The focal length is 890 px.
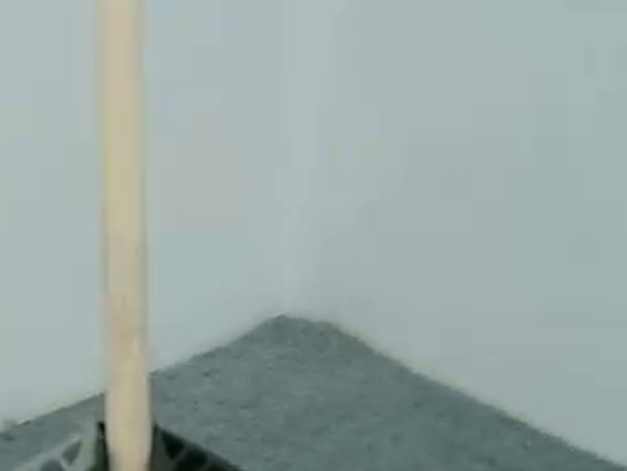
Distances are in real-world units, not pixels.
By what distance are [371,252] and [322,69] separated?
0.469 ft

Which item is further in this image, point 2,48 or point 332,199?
point 332,199

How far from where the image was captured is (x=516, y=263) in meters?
0.641

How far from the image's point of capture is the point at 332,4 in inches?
26.39

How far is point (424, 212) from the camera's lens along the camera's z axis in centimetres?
66.9

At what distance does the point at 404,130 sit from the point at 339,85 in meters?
0.061

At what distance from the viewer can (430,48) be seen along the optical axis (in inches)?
25.19

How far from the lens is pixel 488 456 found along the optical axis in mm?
584

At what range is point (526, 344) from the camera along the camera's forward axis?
2.136 ft

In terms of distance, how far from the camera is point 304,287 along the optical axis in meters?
0.745

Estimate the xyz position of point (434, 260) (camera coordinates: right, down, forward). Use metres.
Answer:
(0.087, 0.018, 0.674)

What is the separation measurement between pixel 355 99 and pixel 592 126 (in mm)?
167

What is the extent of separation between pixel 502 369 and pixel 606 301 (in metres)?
0.091

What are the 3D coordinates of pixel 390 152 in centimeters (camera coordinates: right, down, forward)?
(5.5, -6.0, 67.3)

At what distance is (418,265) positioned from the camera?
682 millimetres

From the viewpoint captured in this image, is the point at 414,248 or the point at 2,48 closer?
the point at 2,48
